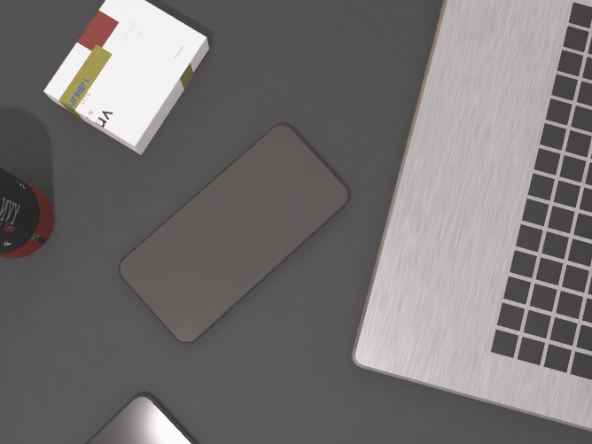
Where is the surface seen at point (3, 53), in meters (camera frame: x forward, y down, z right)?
(0.557, -0.122, -0.212)

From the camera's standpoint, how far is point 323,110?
22.02 inches

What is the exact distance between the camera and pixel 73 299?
536mm

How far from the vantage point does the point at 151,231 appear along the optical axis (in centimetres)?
54.4

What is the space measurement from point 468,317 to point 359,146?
144 millimetres

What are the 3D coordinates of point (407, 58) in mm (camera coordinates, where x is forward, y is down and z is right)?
(566, -121, 82)

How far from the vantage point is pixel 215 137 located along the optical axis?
55.4cm

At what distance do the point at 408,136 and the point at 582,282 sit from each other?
0.524 ft

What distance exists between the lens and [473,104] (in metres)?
0.55

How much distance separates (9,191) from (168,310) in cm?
13.8

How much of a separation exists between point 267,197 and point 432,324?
0.14 m

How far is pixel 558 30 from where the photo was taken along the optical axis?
1.839 feet

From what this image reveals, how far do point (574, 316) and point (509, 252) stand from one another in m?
0.06

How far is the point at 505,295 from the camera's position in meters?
0.53

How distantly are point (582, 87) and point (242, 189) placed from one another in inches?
10.11

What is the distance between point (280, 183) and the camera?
0.54 metres

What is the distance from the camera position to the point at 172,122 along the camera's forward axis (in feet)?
1.82

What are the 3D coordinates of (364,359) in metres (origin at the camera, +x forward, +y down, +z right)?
(0.525, 0.094, 0.047)
